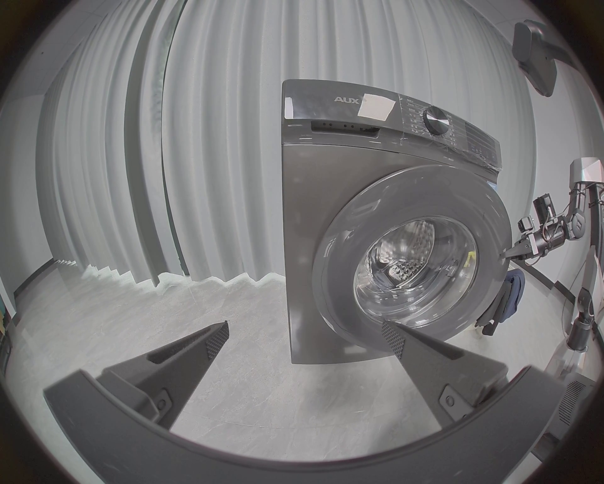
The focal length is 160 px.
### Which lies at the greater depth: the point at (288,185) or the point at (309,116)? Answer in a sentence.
That's the point at (288,185).

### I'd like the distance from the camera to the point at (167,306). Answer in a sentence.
Its depth is about 29.7 inches.

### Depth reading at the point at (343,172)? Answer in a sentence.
That's 10.7 inches.

